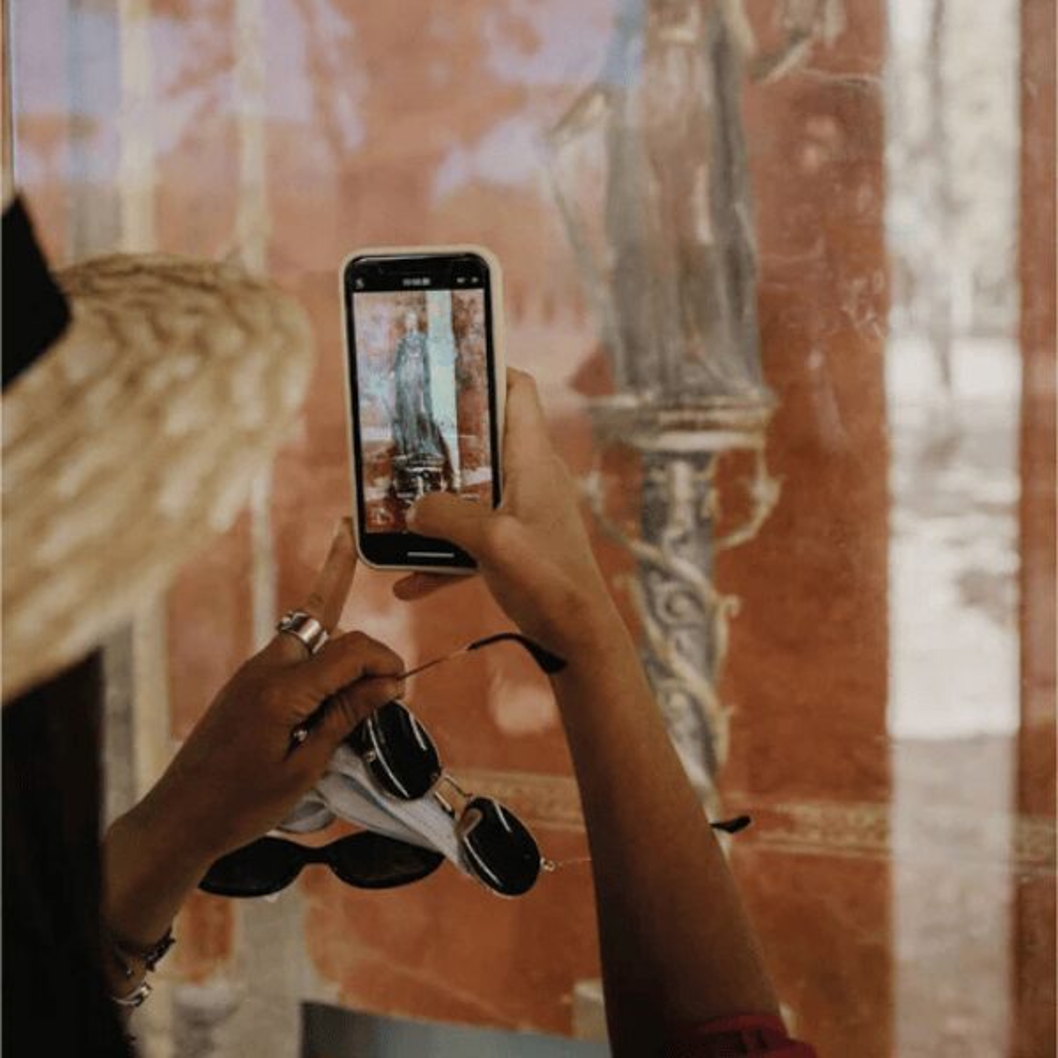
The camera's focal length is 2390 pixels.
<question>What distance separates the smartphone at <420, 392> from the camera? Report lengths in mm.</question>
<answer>1096 mm</answer>
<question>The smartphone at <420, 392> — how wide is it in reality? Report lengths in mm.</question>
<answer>70 mm</answer>
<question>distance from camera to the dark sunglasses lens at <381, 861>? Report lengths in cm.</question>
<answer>114.3 cm</answer>
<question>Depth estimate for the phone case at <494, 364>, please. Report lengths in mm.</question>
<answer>1078 mm</answer>
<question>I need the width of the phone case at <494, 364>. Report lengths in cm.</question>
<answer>7.2 cm</answer>
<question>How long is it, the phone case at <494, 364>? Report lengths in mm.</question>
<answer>146 mm</answer>
